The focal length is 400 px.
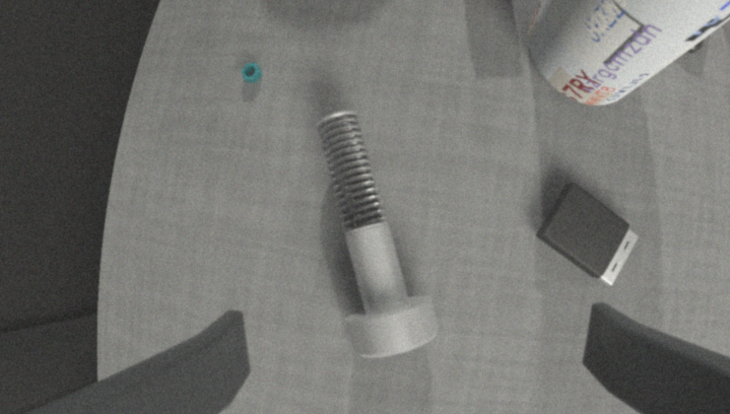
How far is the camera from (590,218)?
0.550 feet

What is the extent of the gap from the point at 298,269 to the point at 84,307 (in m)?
0.432

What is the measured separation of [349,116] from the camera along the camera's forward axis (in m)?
0.172

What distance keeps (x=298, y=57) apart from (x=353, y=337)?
14.3 centimetres

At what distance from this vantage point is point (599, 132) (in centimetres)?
18.2

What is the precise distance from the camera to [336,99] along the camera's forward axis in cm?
19.9

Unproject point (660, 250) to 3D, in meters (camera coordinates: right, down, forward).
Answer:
(0.156, 0.024, 0.173)

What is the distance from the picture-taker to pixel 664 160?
0.577 ft

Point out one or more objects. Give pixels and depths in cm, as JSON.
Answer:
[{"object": "bolt", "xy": [371, 249], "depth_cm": 16.3}, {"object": "can", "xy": [630, 23], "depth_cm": 10.7}, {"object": "nut", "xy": [248, 69], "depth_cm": 20.4}, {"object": "plug", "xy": [587, 234], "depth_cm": 16.7}]

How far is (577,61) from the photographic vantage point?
0.490ft

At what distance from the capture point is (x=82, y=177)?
1.374ft

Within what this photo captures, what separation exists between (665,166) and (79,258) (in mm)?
593

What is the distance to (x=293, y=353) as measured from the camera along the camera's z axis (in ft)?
0.631

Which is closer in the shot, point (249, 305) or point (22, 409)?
point (249, 305)

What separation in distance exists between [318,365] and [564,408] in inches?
5.10

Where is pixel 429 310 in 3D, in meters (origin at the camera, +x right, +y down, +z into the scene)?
(0.026, 0.042, 0.159)
